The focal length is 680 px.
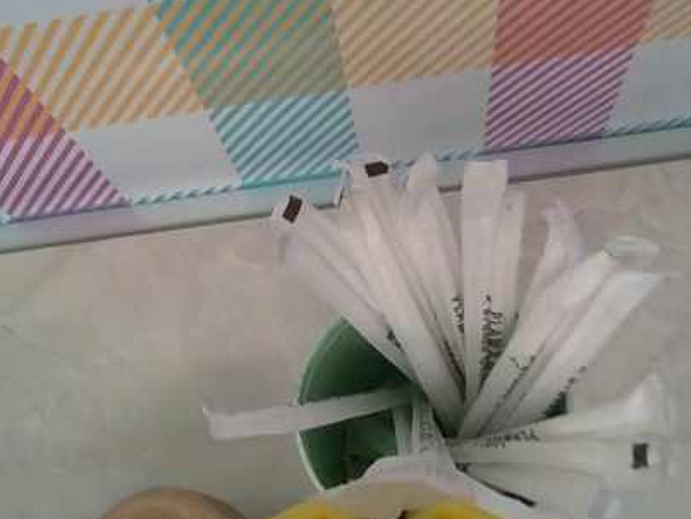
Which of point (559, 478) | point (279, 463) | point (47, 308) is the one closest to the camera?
point (559, 478)

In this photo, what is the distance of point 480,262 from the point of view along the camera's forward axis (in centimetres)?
23.8

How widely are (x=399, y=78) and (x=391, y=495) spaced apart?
355mm

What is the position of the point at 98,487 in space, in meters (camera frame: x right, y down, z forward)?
(-0.150, 0.139, 0.412)

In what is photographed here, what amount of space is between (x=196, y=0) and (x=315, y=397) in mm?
204

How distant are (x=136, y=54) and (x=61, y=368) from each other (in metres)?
0.21

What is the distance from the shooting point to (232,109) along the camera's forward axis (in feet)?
1.36

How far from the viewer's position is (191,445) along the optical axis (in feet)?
1.36

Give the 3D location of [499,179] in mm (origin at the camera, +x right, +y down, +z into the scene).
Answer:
(50, -26, 216)

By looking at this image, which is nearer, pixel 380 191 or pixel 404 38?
pixel 380 191

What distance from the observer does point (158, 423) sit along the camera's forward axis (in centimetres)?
42.3

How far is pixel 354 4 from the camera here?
348 millimetres

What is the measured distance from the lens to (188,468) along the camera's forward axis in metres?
0.41

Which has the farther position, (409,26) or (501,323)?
(409,26)

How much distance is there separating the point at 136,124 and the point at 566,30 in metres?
0.26

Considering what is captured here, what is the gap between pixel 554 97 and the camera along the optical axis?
43.6cm

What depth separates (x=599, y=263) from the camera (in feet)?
0.69

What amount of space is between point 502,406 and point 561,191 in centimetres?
22.5

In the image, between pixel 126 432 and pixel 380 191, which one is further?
pixel 126 432

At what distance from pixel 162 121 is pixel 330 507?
0.38 meters

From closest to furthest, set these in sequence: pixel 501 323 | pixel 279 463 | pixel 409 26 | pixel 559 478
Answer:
pixel 559 478, pixel 501 323, pixel 409 26, pixel 279 463

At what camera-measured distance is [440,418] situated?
308 millimetres

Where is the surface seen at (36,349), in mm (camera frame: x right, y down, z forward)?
(-204, 60, 453)
